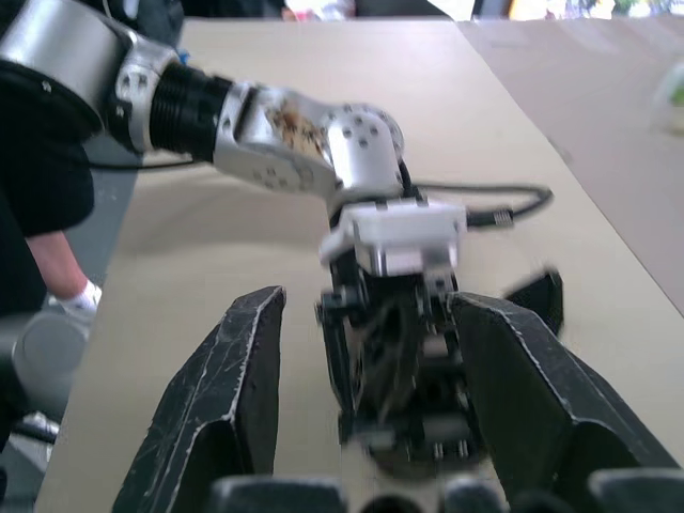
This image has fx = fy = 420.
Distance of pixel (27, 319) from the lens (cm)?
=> Maybe 37.4 centimeters.
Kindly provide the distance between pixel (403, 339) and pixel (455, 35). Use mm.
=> About 548 millimeters, straight-line.
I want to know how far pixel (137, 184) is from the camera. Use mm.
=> It's about 342 millimeters away.
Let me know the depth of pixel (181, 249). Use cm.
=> It's 30.1 centimeters away.
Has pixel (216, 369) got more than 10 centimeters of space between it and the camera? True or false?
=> False
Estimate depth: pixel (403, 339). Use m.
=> Somewhere near 0.159 meters.
